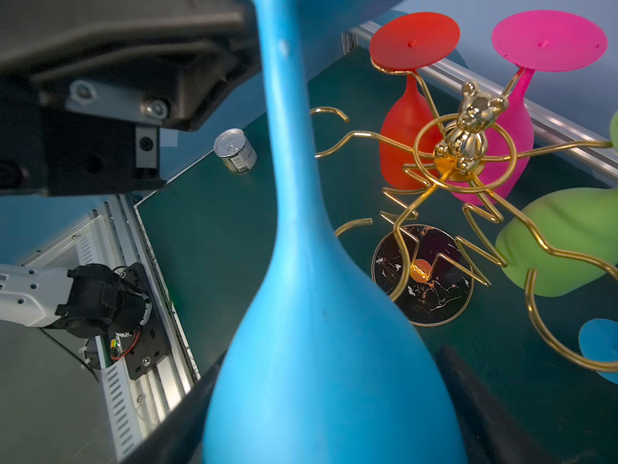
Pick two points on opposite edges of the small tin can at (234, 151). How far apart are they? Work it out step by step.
Physical size ≈ 6.9 cm
Endpoints: (222, 160), (249, 143)
Apparent size = √((249 - 222)² + (160 - 143)²) = 32 px
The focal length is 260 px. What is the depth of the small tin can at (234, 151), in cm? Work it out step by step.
Depth = focal length × physical size / apparent size = 260 × 6.9 / 32 = 56.1 cm
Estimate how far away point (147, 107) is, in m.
0.085
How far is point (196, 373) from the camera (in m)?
0.432
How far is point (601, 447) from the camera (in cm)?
31.0
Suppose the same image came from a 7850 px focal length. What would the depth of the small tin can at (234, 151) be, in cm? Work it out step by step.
Depth = focal length × physical size / apparent size = 7850 × 6.9 / 32 = 1692.7 cm
